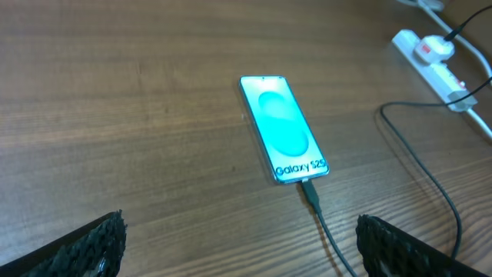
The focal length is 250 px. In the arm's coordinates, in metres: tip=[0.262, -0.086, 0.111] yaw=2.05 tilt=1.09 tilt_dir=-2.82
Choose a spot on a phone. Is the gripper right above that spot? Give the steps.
Phone: at (296, 158)
Spot straight below the gripper: (198, 271)
Error right in the image ≈ 0.093 m
Error up in the image ≈ 0.115 m
Image right, in the arm's axes = (cos(yaw), sin(yaw)) = (cos(2.05), sin(2.05)) = (-0.461, 0.887)
Image up, in the arm's axes = (-sin(yaw), cos(yaw)) = (-0.887, -0.461)
Move = error right × image right + error up × image up = 0.093 × (-0.461, 0.887) + 0.115 × (-0.887, -0.461) = (-0.145, 0.029) m
Goal = tip + move = (0.262, -0.086) + (-0.145, 0.029) = (0.117, -0.057) m
Length of the move = √((-0.145)² + 0.029²) = 0.148 m
Lined up (within 0.02 m)? 0.148 ≥ 0.02, so no
